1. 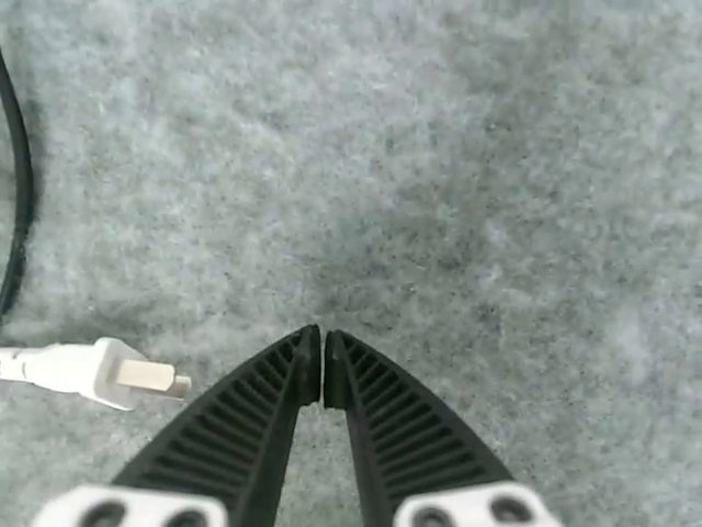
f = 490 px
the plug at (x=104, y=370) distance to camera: 12.0 centimetres.
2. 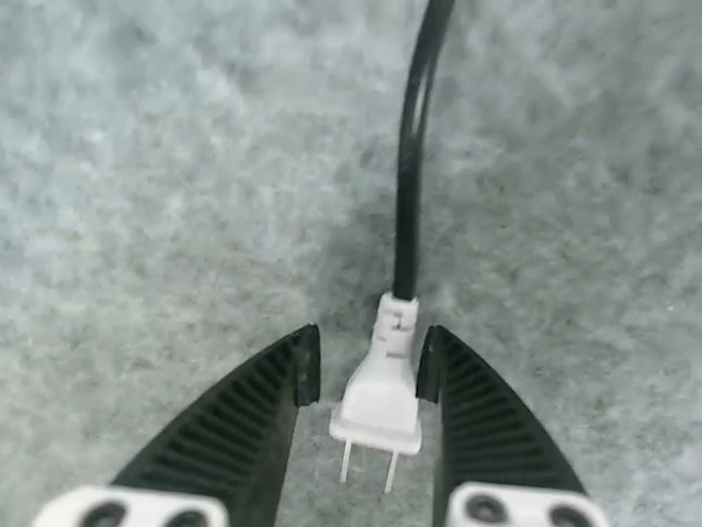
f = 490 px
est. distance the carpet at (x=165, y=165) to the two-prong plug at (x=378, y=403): 7.7 centimetres.
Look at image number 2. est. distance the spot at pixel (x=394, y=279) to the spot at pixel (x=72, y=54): 8.6 centimetres.
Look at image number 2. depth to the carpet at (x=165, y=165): 11.4 centimetres.
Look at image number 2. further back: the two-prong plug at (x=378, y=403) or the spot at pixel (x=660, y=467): The spot at pixel (x=660, y=467).
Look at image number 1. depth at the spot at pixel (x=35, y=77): 13.3 centimetres.
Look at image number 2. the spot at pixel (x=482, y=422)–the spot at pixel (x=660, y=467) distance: 9.5 centimetres.
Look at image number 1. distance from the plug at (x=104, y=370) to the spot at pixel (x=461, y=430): 8.5 centimetres.
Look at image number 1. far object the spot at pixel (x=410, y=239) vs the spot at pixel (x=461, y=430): The spot at pixel (x=410, y=239).
